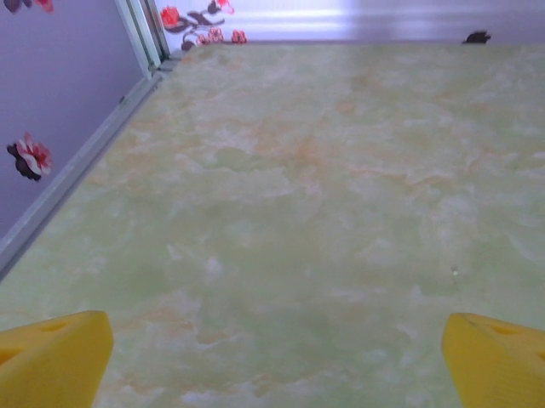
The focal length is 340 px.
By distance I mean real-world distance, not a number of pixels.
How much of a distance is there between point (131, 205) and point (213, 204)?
62 mm

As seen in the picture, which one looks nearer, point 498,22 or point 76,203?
point 76,203

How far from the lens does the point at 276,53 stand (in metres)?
0.39

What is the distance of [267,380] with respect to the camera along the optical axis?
158mm

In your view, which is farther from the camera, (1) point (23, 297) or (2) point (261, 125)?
(2) point (261, 125)

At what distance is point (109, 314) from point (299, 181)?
0.488 ft

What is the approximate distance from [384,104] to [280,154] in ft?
0.37

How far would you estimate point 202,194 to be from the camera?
0.25m

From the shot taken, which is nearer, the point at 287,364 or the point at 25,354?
the point at 25,354

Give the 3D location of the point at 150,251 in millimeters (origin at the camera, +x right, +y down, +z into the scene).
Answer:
(-79, 31, 216)

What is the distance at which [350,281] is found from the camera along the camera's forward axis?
189 millimetres

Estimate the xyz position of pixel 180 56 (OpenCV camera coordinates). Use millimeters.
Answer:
(-123, -198, 448)

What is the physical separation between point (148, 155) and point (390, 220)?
201mm

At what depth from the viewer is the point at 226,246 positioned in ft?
0.70

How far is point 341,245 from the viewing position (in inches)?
8.09

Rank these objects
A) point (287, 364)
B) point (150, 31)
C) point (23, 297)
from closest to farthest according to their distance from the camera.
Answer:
point (287, 364) → point (23, 297) → point (150, 31)

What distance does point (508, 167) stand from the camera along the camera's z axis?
0.773ft

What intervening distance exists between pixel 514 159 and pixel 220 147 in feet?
0.74

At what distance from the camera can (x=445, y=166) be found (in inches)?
9.54

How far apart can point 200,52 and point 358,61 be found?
0.20m

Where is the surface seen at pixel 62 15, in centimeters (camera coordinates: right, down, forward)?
(-21.0, -18.8, 33.1)

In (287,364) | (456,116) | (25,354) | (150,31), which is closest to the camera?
(25,354)

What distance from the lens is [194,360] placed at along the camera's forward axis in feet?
0.55
